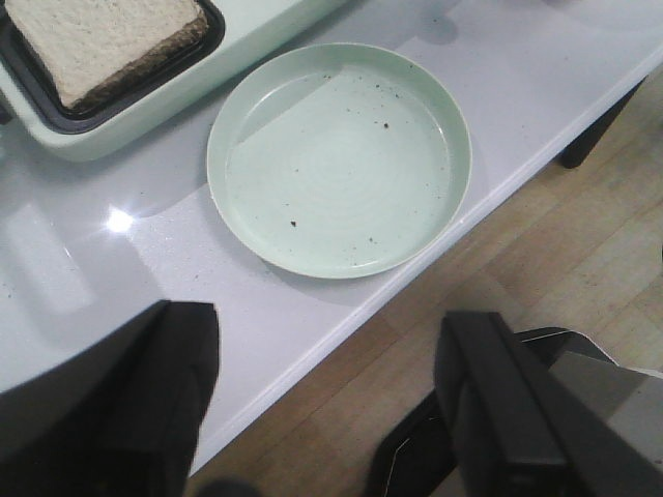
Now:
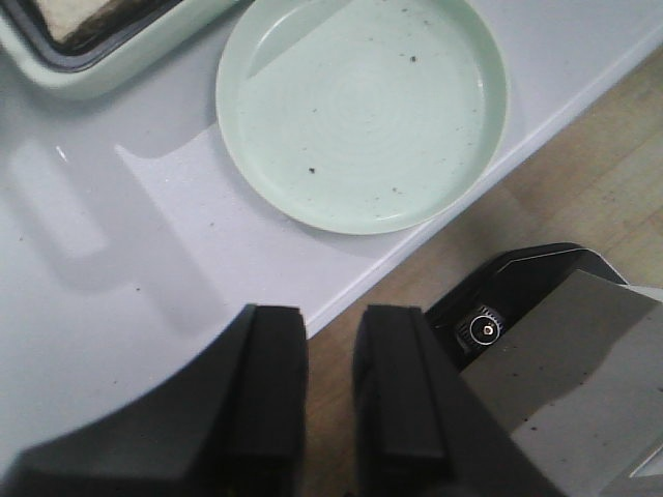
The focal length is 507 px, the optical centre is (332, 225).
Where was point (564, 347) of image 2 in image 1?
hidden
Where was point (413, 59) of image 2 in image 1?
[386, 126]
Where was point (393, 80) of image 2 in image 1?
[367, 144]
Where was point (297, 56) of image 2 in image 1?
[281, 125]
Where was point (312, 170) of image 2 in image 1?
[293, 223]
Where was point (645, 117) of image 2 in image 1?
[617, 205]
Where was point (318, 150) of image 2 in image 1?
[300, 206]
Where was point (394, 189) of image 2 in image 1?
[371, 240]
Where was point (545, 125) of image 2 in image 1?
[507, 182]
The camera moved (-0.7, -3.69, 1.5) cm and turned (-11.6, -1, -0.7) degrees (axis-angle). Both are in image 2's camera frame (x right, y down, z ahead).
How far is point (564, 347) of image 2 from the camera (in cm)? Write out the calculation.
Same point in image 1: hidden, so can't triangulate
Depth by eye ≈ 72.4 cm
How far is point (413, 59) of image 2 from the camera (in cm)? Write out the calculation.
Same point in image 1: (386, 126)
Lens distortion: small
With the camera's turn undone = (386, 126) rotated by (11.6, 1, 0.7) degrees = (401, 14)
Shift in y = 14 - 59 = -45 px
Pixels from centre = 14 - 225 = -211 px
Depth = (focal length * move down - pixels from centre * move ahead) / shift = (507 * (-3.69) - (-211) * 1.5) / (-45) = (-1870.83 - (-316.5)) / (-45) = -1554.33 / (-45) = 34.5 cm
